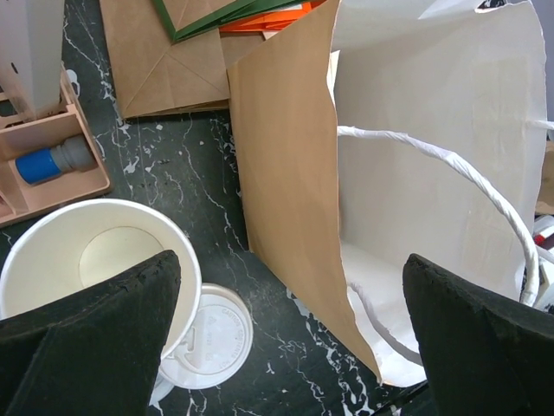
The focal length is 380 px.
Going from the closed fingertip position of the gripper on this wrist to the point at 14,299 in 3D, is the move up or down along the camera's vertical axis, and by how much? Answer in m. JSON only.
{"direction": "down", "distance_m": 0.023}

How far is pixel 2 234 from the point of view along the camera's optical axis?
0.378 meters

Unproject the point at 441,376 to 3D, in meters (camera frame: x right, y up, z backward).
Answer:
(0.048, -0.049, -0.105)

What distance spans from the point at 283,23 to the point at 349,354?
0.416 m

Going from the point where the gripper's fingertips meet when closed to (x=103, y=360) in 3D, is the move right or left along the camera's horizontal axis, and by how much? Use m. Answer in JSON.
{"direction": "left", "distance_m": 0.047}

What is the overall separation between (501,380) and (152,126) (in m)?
0.418

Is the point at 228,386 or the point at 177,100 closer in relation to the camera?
the point at 177,100

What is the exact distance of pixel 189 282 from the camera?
19.9 centimetres

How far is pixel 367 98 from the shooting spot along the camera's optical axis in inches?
13.98

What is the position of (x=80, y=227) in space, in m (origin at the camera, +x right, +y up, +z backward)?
(-0.114, -0.011, -0.223)

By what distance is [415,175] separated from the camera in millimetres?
319

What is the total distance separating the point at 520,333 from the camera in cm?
6.8

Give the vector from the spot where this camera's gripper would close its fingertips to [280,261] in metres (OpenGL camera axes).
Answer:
(-0.002, -0.027, -0.174)

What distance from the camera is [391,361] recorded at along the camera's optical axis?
0.214 metres

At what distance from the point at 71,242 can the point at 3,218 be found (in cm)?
15.9

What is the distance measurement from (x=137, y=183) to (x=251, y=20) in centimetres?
21.6

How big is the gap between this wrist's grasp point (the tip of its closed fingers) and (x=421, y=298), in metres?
0.052

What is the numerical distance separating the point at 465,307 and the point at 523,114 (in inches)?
7.19

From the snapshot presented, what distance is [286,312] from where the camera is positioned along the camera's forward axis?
1.525 feet

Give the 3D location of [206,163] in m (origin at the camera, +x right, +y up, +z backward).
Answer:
(-0.082, 0.052, -0.443)

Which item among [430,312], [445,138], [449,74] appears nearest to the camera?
[430,312]

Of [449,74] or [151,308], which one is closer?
[151,308]

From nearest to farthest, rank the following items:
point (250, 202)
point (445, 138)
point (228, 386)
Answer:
1. point (445, 138)
2. point (250, 202)
3. point (228, 386)

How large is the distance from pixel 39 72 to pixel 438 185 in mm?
303

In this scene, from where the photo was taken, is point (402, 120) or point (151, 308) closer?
point (151, 308)

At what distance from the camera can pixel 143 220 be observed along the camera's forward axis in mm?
230

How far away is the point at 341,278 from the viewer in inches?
8.01
